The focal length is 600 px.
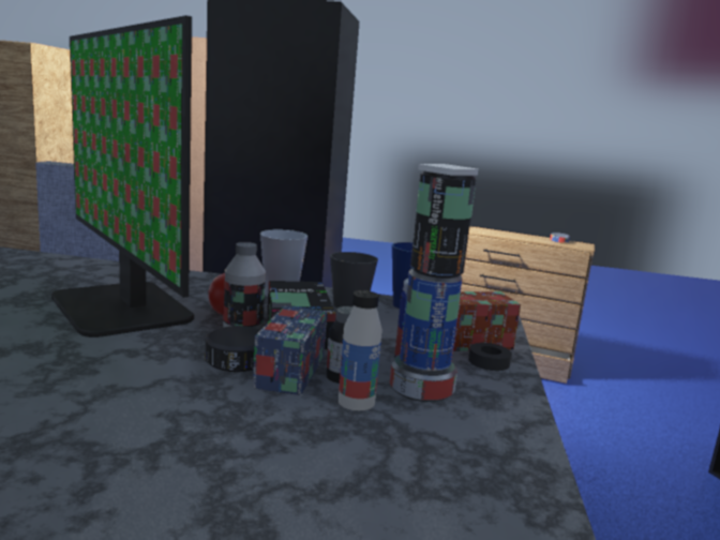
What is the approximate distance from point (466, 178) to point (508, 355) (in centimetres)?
30.6

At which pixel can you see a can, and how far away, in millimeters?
[230, 348], 764 millimeters

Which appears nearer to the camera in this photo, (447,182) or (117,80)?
(447,182)

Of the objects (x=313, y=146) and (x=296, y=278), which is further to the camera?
(x=313, y=146)

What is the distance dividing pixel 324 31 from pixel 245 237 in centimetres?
70.9

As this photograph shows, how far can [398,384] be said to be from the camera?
74.4cm

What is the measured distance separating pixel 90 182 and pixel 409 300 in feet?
2.077

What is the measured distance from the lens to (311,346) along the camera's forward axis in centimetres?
74.8

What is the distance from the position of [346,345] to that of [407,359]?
9.5 centimetres

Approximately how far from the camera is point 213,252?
2.060 m

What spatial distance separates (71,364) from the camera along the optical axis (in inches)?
29.80

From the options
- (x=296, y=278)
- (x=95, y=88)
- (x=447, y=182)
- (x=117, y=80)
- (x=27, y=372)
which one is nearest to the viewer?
(x=447, y=182)

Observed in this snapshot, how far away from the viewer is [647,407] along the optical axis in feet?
8.379

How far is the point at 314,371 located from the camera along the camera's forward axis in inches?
31.04

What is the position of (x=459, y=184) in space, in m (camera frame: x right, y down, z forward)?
(0.113, -0.097, 0.674)

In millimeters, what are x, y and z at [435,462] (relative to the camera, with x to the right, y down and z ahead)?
(77, 197, 607)

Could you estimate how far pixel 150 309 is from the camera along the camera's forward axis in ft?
3.114

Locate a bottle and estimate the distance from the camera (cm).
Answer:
[360, 353], 68.2 cm

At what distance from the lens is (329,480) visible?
1.847ft

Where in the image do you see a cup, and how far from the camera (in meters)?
(282, 255), 1.054 meters
